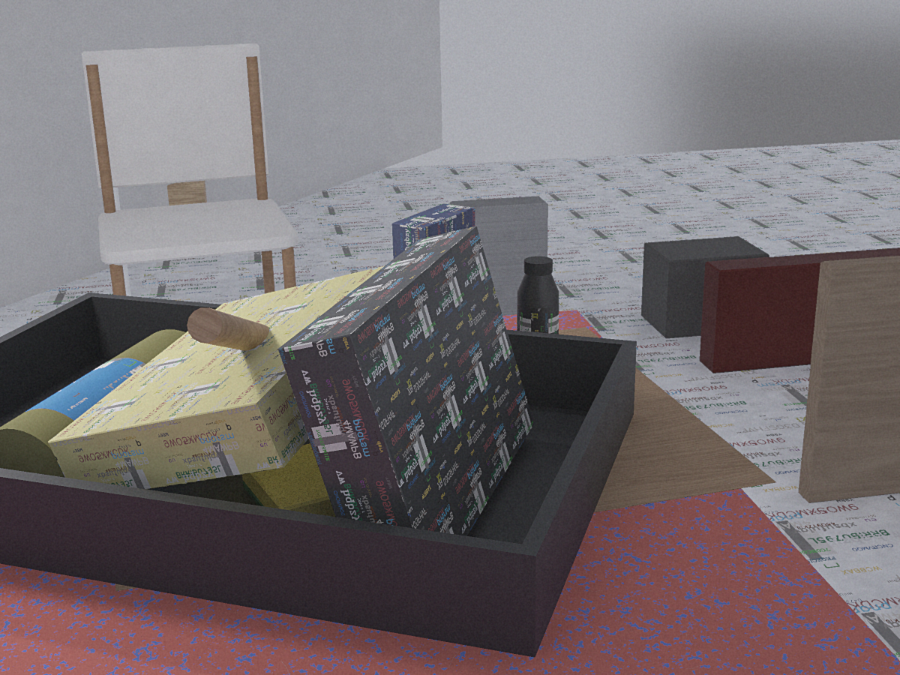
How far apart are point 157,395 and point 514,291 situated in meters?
2.191

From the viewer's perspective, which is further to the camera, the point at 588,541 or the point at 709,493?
the point at 709,493

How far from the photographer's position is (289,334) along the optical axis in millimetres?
908

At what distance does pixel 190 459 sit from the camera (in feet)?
2.658

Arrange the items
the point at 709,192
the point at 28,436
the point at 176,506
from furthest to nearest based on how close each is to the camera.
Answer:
the point at 709,192
the point at 28,436
the point at 176,506

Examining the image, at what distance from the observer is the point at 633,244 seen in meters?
4.147

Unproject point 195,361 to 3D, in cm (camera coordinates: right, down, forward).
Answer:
(-20.8, 2.0, 92.2)

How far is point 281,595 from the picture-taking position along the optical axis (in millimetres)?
777

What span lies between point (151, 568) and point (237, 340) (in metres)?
0.175

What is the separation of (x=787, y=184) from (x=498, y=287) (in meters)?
2.513

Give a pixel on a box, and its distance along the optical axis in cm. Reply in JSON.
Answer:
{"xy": [203, 403], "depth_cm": 80.9}

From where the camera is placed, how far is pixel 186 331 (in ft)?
3.934

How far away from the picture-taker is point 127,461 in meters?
0.829

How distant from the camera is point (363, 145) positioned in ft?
17.536

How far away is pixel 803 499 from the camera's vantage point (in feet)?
7.574

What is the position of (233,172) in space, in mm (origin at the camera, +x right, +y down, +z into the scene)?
(-551, -419, 2873)

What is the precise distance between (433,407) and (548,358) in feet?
0.919

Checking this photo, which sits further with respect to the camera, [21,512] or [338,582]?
[21,512]
